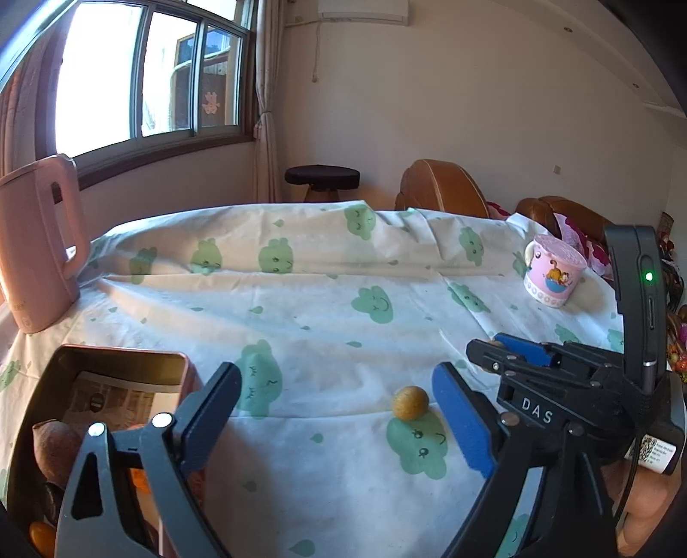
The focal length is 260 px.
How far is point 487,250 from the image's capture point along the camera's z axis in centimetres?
36.1

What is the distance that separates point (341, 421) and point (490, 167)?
102.34 inches

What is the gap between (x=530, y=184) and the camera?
6.217 ft

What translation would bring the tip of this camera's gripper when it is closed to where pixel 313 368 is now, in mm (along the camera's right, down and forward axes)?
(-18, 25, 74)

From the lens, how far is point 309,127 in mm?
2047

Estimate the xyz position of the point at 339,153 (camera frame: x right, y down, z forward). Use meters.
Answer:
(0.033, -1.280, 2.153)

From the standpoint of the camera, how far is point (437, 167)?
1242 millimetres

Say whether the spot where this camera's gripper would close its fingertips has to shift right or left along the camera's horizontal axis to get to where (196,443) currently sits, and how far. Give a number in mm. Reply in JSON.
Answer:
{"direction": "left", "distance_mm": 45}

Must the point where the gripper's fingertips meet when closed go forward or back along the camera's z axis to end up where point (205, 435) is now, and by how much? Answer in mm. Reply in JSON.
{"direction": "back", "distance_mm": 57}

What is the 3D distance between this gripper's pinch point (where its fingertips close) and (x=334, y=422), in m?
0.07

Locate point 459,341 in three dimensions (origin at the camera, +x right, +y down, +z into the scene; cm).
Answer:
(12.2, 4.7, 23.7)

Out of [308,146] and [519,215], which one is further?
[308,146]

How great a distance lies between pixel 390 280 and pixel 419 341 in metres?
0.11

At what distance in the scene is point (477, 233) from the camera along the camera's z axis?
0.37 meters

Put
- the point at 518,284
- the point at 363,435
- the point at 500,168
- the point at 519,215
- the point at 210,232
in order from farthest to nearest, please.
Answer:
the point at 500,168
the point at 519,215
the point at 518,284
the point at 210,232
the point at 363,435

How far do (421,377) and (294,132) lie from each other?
2496mm

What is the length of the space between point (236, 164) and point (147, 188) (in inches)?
35.89

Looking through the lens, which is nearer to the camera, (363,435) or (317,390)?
(363,435)

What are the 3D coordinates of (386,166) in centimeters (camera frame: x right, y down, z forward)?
(45.7, -115.2, 215.4)

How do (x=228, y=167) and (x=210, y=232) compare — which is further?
(x=228, y=167)

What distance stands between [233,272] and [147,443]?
0.26m

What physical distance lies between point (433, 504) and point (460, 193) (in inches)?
51.53

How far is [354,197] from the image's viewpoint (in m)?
2.36

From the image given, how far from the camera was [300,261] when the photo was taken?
320 mm

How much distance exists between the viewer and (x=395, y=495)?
0.12 meters

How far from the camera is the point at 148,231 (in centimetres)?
29.5

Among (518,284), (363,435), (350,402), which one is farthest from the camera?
(518,284)
